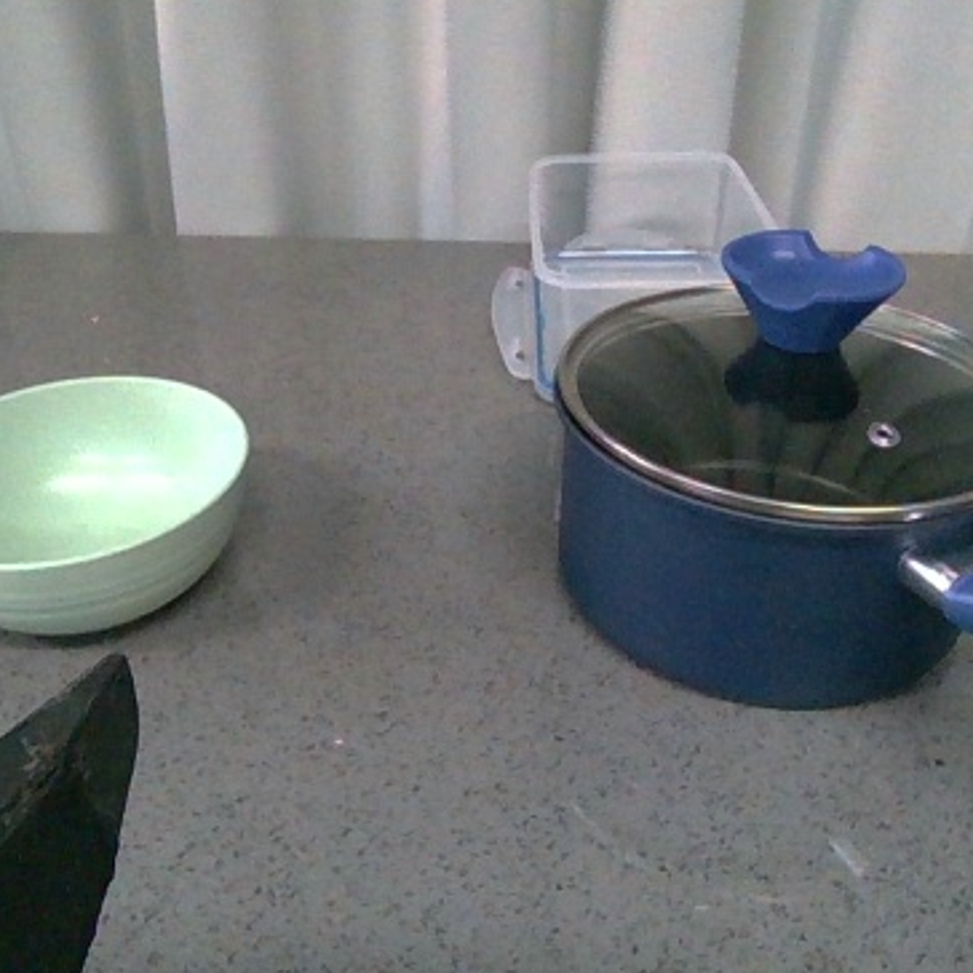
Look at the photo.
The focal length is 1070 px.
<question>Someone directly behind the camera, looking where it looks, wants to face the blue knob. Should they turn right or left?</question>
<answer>right</answer>
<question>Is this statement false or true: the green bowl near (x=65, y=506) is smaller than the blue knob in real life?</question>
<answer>false</answer>
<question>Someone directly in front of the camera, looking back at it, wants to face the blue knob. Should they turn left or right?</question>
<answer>left</answer>
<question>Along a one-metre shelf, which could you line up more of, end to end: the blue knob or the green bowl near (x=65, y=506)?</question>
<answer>the blue knob</answer>
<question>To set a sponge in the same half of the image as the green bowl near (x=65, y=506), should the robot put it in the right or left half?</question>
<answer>left</answer>
